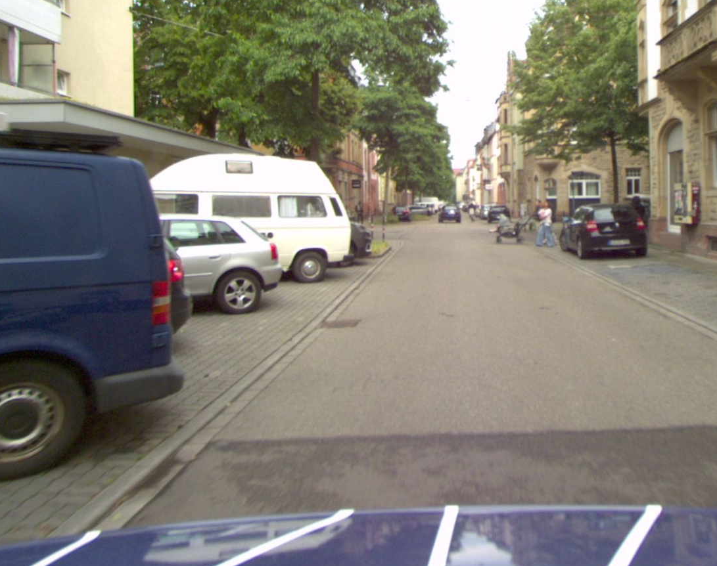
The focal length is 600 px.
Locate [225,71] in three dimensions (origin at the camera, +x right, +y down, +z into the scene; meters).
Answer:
(-3.82, -6.33, 18.02)

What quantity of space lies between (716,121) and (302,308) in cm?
1061

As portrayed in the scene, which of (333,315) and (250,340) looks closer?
(250,340)

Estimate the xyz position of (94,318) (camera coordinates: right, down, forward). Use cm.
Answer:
(-151, 18, 391)

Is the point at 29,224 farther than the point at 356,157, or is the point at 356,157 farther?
the point at 356,157

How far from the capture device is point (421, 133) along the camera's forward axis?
39551mm

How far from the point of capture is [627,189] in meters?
37.7

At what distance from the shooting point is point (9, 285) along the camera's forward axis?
3725 millimetres

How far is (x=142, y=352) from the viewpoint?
408cm

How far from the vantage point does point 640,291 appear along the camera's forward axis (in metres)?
9.63

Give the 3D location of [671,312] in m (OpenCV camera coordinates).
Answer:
(4.42, 0.43, 7.89)

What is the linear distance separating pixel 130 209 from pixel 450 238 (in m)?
22.1

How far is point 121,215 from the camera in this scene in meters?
4.03

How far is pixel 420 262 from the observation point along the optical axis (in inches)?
650

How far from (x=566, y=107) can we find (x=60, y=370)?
79.3 ft

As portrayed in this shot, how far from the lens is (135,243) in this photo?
13.2ft

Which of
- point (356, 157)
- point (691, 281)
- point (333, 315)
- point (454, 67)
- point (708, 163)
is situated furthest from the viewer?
point (356, 157)

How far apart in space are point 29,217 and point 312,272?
27.5ft

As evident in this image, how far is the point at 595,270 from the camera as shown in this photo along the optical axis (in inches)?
509

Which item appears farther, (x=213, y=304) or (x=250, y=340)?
(x=213, y=304)

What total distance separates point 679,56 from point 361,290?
29.3ft

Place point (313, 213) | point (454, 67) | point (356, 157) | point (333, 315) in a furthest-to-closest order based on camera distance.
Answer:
point (356, 157), point (454, 67), point (313, 213), point (333, 315)

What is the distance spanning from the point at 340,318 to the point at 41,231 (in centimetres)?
593
